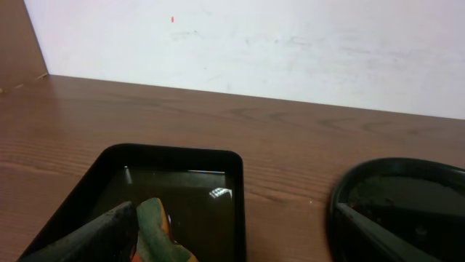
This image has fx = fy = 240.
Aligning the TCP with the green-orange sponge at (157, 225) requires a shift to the left.
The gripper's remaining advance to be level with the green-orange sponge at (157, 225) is 10.0 cm.
